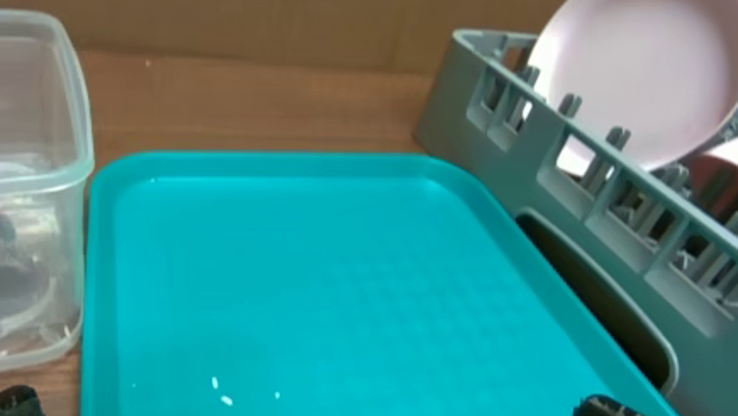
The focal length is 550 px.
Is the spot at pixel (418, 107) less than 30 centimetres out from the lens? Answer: no
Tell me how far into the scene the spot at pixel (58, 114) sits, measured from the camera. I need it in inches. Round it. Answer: 11 inches
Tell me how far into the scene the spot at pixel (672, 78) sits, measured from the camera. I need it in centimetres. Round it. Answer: 45 centimetres
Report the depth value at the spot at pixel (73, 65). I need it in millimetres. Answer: 275 millimetres
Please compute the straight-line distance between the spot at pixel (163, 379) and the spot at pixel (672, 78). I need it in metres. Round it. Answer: 0.42 metres
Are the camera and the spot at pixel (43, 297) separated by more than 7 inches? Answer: yes
